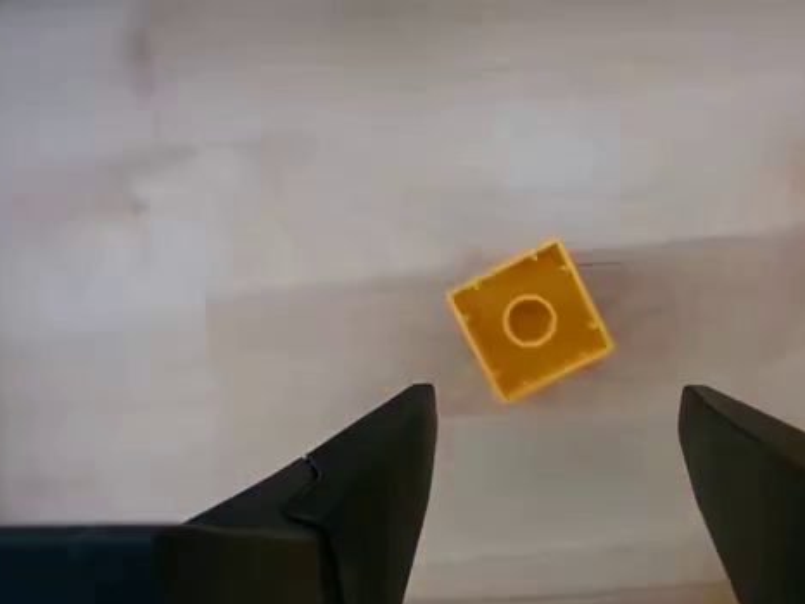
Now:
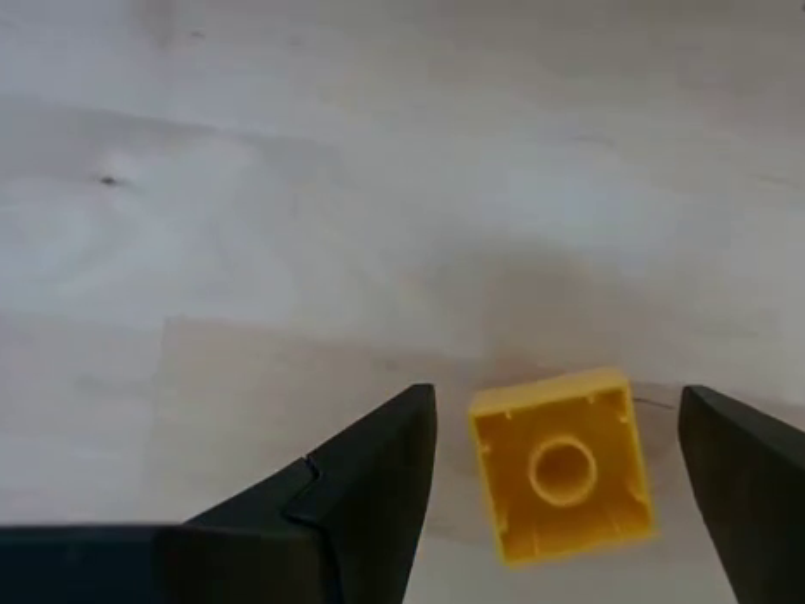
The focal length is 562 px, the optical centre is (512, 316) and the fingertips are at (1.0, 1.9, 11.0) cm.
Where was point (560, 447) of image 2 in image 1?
[523, 303]
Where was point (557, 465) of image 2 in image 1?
[524, 316]
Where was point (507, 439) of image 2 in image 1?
[480, 306]
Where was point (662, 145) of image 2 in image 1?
[550, 61]
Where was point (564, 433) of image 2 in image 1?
[523, 291]
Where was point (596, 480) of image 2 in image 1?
[557, 321]
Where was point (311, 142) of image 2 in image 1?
[281, 133]
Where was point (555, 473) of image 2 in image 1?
[524, 323]
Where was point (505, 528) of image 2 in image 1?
[497, 374]
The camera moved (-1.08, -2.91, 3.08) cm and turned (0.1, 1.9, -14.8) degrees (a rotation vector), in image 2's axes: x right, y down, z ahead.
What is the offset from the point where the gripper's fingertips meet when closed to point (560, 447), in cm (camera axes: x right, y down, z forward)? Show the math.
Match in image 1: (523, 303)
Lens distortion: small
With the camera's turn undone = (523, 303) rotated by (-0.1, -1.9, 14.8) degrees = (507, 305)
Disparity in y = 305 - 447 = -142 px
Pixels from centre = 305 - 316 = -11 px
Depth = (focal length * move down - pixels from centre * move ahead) / disparity = (562 * (-2.91) - (-11) * 3.08) / (-142) = (-1635.42 - (-33.88)) / (-142) = -1601.54 / (-142) = 11.3 cm
Right of the camera = (x - centre x) * depth / focal length = (560 - 512) * 11.3 / 562 = 1.0 cm
Down from the camera = (y - centre y) * depth / focal length = (447 - 316) * 11.3 / 562 = 2.6 cm
From the fingertips = (right, down, depth) - fingertips = (1.0, 2.6, 11.3) - (1.0, 1.9, 11.0) = (0.0, 0.7, 0.3) cm
Between the fingers? yes
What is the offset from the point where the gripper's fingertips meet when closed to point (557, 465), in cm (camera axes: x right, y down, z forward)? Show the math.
Match in image 1: (524, 316)
Lens distortion: small
With the camera's turn undone = (524, 316) rotated by (-0.1, -1.9, 14.8) degrees = (505, 318)
Disparity in y = 318 - 465 = -147 px
Pixels from centre = 318 - 316 = 2 px
Depth = (focal length * move down - pixels from centre * move ahead) / disparity = (562 * (-2.91) - 2 * 3.08) / (-147) = (-1635.42 - 6.16) / (-147) = -1641.58 / (-147) = 11.2 cm
Right of the camera = (x - centre x) * depth / focal length = (557 - 512) * 11.2 / 562 = 0.9 cm
Down from the camera = (y - centre y) * depth / focal length = (465 - 316) * 11.2 / 562 = 3.0 cm
From the fingertips = (right, down, depth) - fingertips = (0.9, 3.0, 11.2) - (1.0, 1.9, 11.0) = (-0.1, 1.1, 0.2) cm
Between the fingers? maybe
